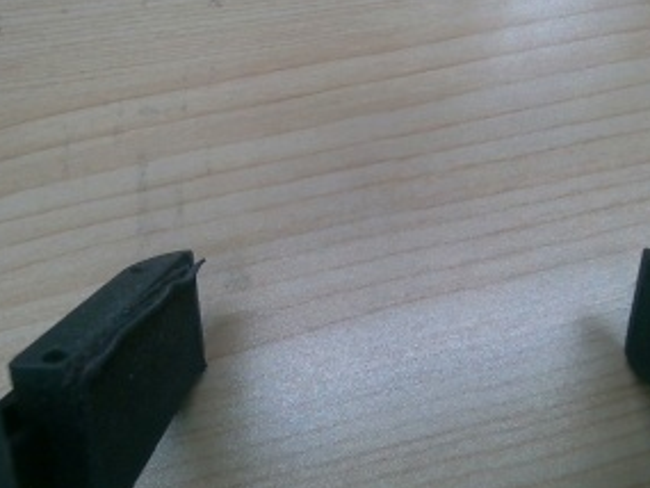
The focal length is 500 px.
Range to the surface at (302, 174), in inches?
5.0 inches
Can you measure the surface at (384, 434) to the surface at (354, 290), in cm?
3.1 centimetres
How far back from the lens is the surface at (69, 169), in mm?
132 millimetres
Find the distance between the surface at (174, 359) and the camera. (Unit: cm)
8.3 centimetres
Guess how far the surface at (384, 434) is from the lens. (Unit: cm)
9.7 centimetres
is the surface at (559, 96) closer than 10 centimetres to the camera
No
